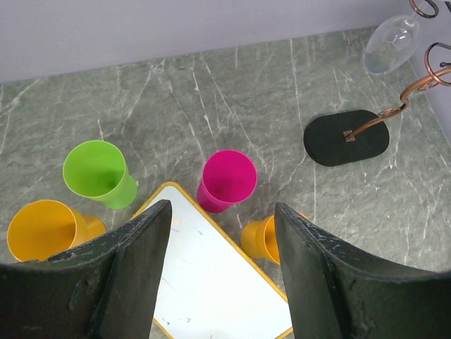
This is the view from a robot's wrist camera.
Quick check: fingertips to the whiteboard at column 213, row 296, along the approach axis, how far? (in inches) The fingertips would draw level with the whiteboard at column 213, row 296 after a forward move of 1.9 in.
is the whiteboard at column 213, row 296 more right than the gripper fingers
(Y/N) N
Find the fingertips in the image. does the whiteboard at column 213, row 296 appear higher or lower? The whiteboard at column 213, row 296 is lower in the image.
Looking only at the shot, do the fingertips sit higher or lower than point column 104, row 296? In the shot, the fingertips appear higher than point column 104, row 296.
